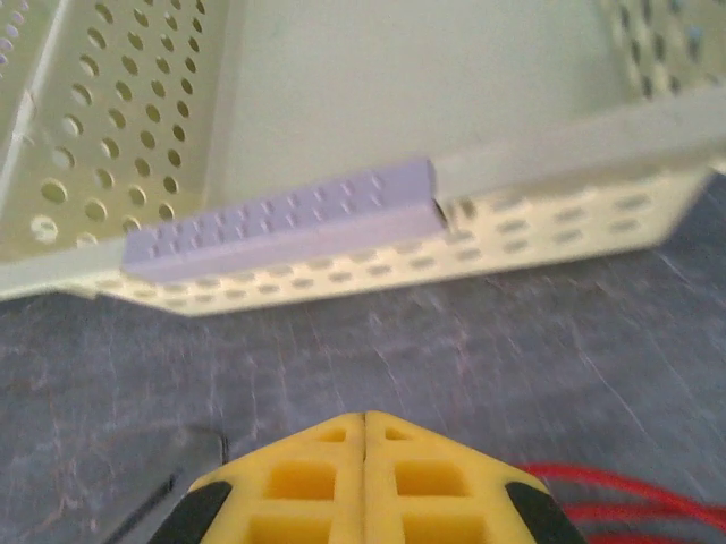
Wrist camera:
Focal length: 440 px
Would you say the surface at x=114, y=125 lies more than 4 in from where the camera is?
Answer: Yes
Would the surface at x=218, y=478 be more than 6 in from the camera in this shot?
Answer: No
Which lies at a shorter distance from the camera: the surface at x=379, y=458 or the surface at x=275, y=243? Tell me briefly.
Answer: The surface at x=379, y=458 is the nearer one.
quick q: the surface at x=640, y=527 under 10 in from the cam?
Answer: Yes
Find the depth of the surface at x=568, y=24. [inches] Tell me briefly.
Answer: Around 7 in.
Please compute the straight-line distance between the surface at x=48, y=512 and the surface at x=568, y=24. [inches] Tell me briefly.
Answer: approx 12 in
quick q: the surface at x=48, y=512 under 20 in from the cam?
Answer: Yes
Please determine how far apart the surface at x=640, y=527 and the surface at x=379, y=458 are. [inches] Tell me briefly.
Answer: Approximately 4 in.
